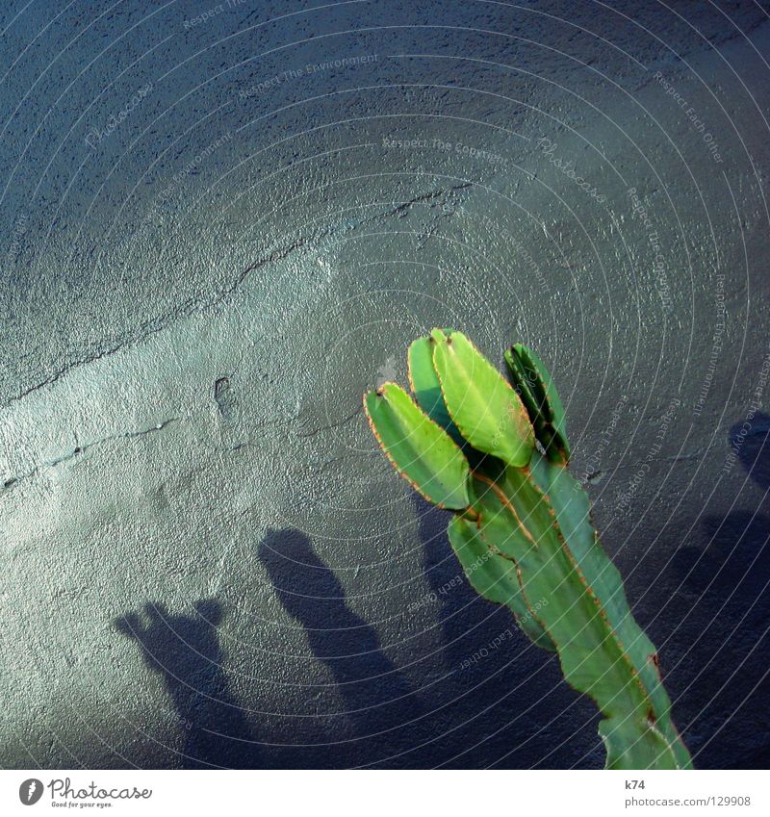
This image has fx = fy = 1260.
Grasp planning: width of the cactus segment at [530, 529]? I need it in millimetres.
Width-wise, the cactus segment at [530, 529] comes in at 125 millimetres.
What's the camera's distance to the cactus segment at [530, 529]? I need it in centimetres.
Along the camera's viewing axis, the cactus segment at [530, 529] is 114.1 centimetres out.
